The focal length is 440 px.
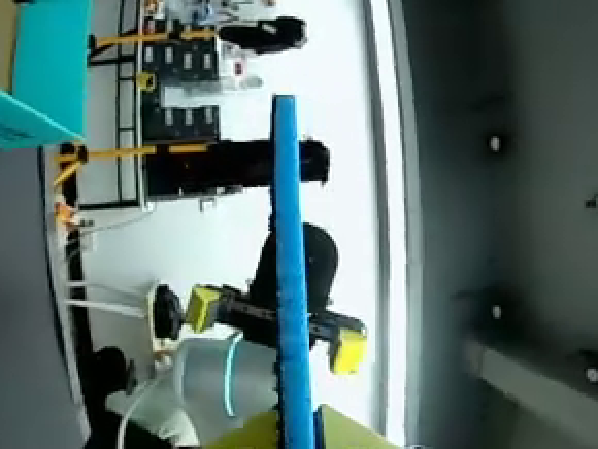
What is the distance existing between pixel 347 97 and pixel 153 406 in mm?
2672

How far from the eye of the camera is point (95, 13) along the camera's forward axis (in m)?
2.898

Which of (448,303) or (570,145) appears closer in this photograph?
(570,145)

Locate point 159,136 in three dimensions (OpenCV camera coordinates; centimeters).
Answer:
(-89.5, -56.8, 267.0)

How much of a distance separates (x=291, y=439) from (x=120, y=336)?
124.28 inches

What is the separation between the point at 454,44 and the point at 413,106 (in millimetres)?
693

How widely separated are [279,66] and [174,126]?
104.7cm

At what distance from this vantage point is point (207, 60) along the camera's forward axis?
2.694 metres

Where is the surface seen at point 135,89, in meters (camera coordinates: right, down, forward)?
(-1.050, -0.873, 2.566)

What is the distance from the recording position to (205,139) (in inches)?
107.35

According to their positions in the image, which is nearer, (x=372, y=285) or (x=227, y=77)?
(x=227, y=77)

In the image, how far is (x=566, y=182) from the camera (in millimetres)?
2408

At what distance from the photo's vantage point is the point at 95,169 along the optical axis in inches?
115.57

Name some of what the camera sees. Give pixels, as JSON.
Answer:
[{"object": "insole", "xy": [291, 332]}]

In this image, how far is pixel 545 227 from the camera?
2648 mm

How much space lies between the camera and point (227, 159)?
2430 mm

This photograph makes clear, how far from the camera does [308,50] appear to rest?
3.325 meters

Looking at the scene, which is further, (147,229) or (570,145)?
(147,229)
